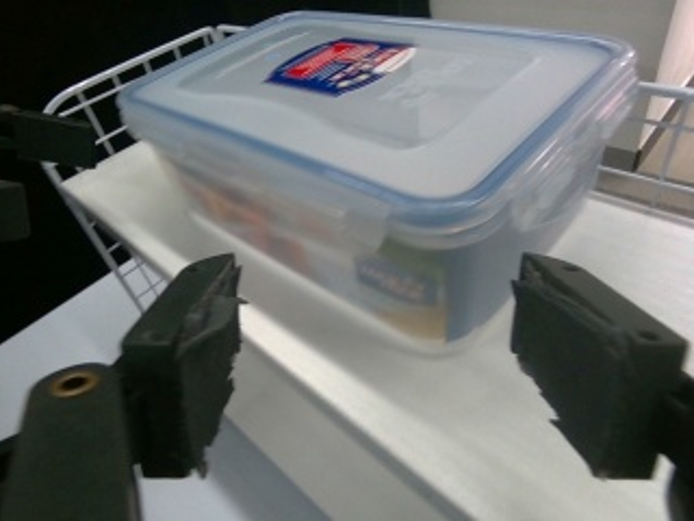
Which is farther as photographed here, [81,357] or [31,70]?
[31,70]

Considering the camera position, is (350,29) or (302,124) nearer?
(302,124)

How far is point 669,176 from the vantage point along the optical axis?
146.0cm

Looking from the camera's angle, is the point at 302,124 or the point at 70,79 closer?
the point at 302,124

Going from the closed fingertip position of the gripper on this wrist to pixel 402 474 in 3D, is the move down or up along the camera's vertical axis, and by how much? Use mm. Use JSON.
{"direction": "down", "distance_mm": 59}

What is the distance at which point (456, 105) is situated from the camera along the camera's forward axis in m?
0.154

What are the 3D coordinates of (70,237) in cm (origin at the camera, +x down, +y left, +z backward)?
(-5.7, 69.5, -116.5)

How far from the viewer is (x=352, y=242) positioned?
15.0 centimetres

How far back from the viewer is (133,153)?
0.328 metres

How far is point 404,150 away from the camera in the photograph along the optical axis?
0.454ft

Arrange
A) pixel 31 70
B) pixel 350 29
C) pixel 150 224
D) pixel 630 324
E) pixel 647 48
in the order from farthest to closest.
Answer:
pixel 647 48
pixel 31 70
pixel 150 224
pixel 350 29
pixel 630 324

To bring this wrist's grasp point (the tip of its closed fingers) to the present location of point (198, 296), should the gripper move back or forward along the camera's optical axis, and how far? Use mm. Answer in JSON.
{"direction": "back", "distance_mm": 30}

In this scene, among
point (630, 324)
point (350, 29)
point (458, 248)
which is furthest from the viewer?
point (350, 29)

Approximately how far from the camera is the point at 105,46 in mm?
1057

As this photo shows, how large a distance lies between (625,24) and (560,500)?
1.502 metres

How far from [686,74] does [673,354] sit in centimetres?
201.4

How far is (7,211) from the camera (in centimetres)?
18.1

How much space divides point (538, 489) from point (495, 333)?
0.053m

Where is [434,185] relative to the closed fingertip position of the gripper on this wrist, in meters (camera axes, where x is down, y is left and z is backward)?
(-0.026, -0.017, -0.012)

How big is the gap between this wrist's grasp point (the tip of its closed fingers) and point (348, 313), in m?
0.072

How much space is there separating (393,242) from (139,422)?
86mm

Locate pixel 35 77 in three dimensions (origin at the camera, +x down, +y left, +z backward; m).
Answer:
(-0.388, 0.658, -0.975)

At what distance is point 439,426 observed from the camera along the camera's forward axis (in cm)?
14.5

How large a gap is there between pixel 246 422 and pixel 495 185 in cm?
30.8

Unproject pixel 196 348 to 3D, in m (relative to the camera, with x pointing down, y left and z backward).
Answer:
(0.014, 0.024, -0.074)

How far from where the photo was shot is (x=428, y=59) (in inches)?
7.25

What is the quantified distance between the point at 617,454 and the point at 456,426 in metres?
0.075
